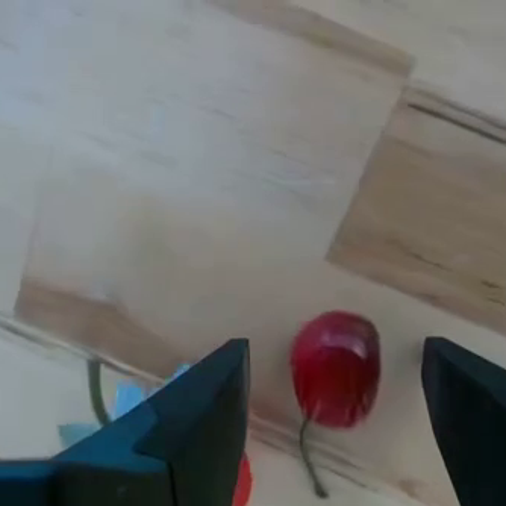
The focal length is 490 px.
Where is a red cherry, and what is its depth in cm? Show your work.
Location: (335, 365)
Endpoints: (302, 406), (375, 400)
Span in the image = √((375 − 302)² + (406 − 400)²) = 73 px
Real span ≈ 1.5 cm
Depth = focal length × real span / span in the image = 490 × 1.5 / 73 = 10.1 cm
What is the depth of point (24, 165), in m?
0.096
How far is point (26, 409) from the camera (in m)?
0.119
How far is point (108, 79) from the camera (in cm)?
9.0
